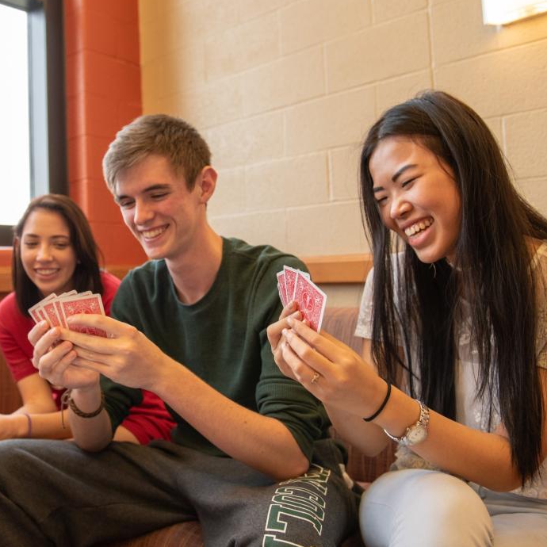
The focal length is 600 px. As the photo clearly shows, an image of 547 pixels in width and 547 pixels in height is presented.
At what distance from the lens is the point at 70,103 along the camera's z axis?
3034 mm

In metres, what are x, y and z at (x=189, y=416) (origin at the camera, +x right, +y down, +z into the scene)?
(-0.18, 0.30, 1.28)

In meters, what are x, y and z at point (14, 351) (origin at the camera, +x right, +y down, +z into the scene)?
(-0.87, 0.26, 2.01)

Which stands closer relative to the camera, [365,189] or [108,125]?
[365,189]

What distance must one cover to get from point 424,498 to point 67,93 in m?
2.70

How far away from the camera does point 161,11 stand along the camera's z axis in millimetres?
3099

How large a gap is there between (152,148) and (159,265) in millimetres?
344

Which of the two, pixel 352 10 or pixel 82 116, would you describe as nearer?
pixel 352 10

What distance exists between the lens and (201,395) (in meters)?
1.28

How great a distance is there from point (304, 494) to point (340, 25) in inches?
73.4

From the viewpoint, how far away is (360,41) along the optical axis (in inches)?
92.3

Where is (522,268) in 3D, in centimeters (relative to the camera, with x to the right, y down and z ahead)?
(48, -1, 117)

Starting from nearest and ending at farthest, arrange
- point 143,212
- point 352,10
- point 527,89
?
point 143,212 → point 527,89 → point 352,10

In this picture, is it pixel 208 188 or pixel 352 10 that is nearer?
pixel 208 188

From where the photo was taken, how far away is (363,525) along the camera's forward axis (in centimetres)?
128

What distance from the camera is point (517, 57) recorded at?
1945mm

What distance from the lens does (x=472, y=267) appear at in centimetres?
120

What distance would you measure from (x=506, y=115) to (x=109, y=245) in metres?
1.93

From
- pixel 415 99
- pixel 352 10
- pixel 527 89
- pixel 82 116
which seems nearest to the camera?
pixel 415 99

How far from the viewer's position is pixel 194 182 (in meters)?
1.63

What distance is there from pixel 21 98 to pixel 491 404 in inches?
109

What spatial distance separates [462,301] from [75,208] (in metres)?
1.40

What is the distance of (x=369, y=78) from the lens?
232 centimetres
